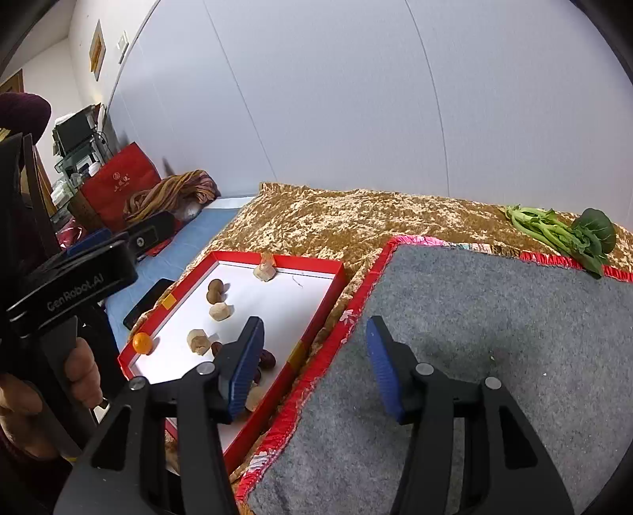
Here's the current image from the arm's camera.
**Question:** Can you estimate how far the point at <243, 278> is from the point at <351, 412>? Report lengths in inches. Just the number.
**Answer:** 10.2

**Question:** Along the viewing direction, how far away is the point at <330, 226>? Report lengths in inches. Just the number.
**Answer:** 15.3

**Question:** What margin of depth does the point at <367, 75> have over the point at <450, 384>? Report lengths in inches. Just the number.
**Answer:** 8.7

